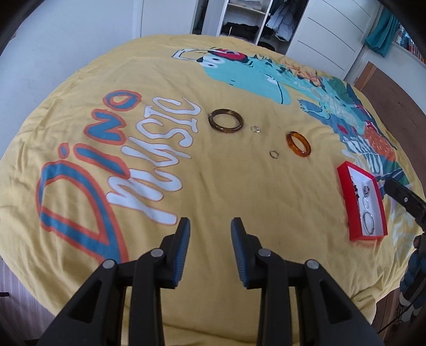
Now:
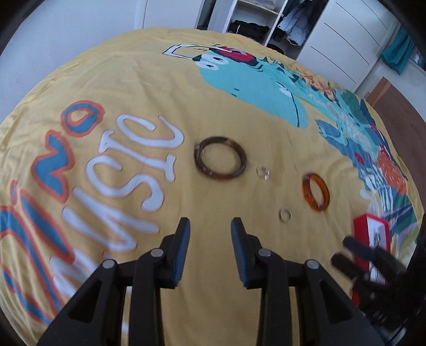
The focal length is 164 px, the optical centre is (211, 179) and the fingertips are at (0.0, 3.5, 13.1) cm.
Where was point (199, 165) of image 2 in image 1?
[212, 124]
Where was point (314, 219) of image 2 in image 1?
[299, 160]
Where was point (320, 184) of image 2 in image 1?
[301, 139]
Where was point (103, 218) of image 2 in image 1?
[154, 149]
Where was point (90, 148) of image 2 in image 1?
[137, 116]
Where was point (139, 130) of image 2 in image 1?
[170, 105]
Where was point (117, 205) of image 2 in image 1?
[164, 143]
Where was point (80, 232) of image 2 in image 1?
[138, 157]
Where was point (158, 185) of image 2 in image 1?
[188, 134]
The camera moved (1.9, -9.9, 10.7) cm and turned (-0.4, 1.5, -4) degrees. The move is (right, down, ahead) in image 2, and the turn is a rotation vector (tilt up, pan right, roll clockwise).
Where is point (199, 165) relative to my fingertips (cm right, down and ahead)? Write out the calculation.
Same point in image 1: (212, 124)
Lens distortion: too large to triangulate
Depth by eye ≈ 22.0 cm
Right of the camera = (x - centre x) * depth / focal length = (199 - 211) * 22.0 / 164 = -1.6 cm
Down from the camera = (y - centre y) * depth / focal length = (165 - 179) * 22.0 / 164 = -1.9 cm
Offset = (right, down, depth) - fingertips = (-1.6, -1.9, 22.0) - (0.0, 3.5, 13.1) = (-1.6, -5.4, 8.9) cm
Between the fingers? no
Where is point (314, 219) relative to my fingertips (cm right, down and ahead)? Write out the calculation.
Same point in image 1: (299, 160)
Lens distortion: too large to triangulate
Depth by eye ≈ 22.8 cm
Right of the camera ≈ 17.3 cm
Down from the camera ≈ 6.7 cm
Offset = (right, down, depth) - fingertips = (17.3, 6.7, 22.8) - (0.0, 3.5, 13.1) = (17.3, 3.2, 9.7) cm
Between the fingers? no
